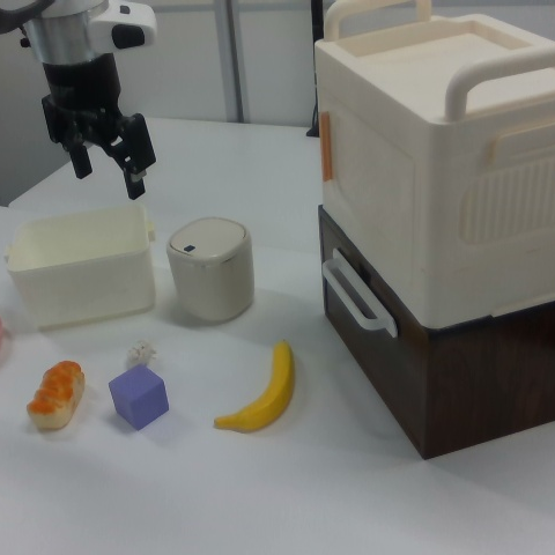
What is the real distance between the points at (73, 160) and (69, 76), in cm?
14.4
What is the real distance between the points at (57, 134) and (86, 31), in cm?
17.4
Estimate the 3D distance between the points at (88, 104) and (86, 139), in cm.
6.9
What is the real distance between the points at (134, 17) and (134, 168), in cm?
15.6
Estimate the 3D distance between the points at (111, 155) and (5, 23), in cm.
19.7
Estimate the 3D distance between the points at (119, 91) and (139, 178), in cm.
9.8
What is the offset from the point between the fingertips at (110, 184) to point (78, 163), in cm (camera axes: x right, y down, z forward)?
-4.0, -2.6, 0.7
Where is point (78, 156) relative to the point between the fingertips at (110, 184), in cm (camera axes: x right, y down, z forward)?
-4.0, -3.4, 0.3
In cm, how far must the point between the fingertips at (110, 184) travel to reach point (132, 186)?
5.2
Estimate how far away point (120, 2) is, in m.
0.729
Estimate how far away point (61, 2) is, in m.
0.666
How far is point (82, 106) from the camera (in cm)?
74.0
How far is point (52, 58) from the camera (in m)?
0.703
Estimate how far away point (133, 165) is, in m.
0.771
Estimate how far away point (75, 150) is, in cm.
84.3
